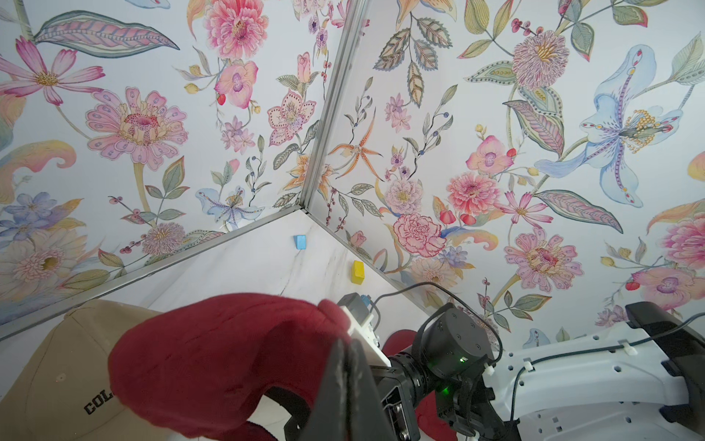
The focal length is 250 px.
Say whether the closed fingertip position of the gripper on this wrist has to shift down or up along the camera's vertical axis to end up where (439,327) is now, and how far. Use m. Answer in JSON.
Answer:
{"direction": "down", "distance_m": 0.073}

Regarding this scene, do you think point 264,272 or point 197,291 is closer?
point 197,291

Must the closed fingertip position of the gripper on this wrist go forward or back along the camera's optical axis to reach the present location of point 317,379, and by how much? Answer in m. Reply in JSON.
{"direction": "forward", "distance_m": 0.019}

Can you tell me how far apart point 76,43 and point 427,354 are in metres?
0.59

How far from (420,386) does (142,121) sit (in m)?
0.58

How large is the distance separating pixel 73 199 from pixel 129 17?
289mm

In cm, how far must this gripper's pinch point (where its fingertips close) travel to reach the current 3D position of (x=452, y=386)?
27.6

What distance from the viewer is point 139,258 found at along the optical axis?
0.55m

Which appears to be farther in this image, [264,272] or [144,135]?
[264,272]

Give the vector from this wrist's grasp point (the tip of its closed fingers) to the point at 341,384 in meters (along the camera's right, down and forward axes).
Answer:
(-0.002, -0.004, -0.023)

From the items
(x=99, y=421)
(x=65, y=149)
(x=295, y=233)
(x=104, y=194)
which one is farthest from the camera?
(x=295, y=233)

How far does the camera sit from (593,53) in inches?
18.11

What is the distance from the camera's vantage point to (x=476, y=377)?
27.8 cm

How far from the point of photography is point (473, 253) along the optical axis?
2.252 ft

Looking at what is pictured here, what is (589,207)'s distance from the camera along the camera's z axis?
20.69 inches

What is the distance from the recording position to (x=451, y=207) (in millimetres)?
684

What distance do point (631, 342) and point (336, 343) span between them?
358 mm

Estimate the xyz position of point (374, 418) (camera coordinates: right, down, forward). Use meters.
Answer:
(0.006, 0.047, 0.061)

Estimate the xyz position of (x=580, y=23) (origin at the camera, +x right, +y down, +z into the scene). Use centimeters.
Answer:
(43.1, -33.3, 45.9)

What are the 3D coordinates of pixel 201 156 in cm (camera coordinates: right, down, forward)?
(-33.6, -12.6, 56.2)

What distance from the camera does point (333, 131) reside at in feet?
2.71

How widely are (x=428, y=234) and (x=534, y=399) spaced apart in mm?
486

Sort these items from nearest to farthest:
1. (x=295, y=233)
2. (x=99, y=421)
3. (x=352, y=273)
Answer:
(x=99, y=421) → (x=352, y=273) → (x=295, y=233)

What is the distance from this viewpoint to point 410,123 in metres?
0.68

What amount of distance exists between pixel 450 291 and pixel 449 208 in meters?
0.25

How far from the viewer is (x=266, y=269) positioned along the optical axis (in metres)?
0.66

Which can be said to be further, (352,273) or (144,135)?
(352,273)
